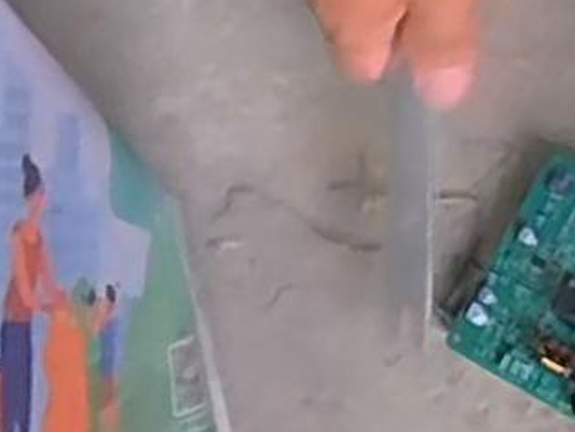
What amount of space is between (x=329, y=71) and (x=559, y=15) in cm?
11.6

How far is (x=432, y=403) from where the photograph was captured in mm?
499

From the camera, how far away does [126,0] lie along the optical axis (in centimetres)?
55.0

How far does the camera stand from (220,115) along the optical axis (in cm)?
53.5

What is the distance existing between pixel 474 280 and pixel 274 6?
0.537 ft

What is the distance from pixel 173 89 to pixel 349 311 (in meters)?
0.135

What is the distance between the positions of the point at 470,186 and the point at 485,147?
20mm

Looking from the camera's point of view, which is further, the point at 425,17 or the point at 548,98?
the point at 548,98

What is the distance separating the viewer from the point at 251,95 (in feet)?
1.765

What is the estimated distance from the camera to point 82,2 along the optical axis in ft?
1.798

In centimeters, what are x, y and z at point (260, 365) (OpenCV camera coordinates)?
(-1.2, 6.6, 50.5)

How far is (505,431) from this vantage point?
492 millimetres

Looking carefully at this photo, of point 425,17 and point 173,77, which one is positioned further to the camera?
point 173,77

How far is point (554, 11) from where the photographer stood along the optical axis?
1.800 feet

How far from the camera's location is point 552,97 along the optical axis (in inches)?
21.11

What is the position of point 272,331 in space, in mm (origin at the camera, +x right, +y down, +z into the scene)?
(-6, 51, 508)

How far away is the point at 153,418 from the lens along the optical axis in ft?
1.180

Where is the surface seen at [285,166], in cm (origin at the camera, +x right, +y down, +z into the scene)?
(-0.1, -2.3, 52.6)

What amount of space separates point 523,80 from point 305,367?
171 millimetres
